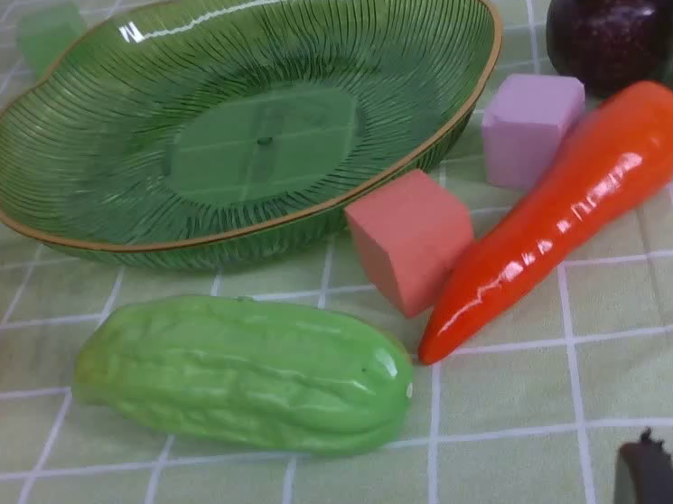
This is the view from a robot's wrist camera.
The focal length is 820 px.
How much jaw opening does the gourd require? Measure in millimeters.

Around 47mm across.

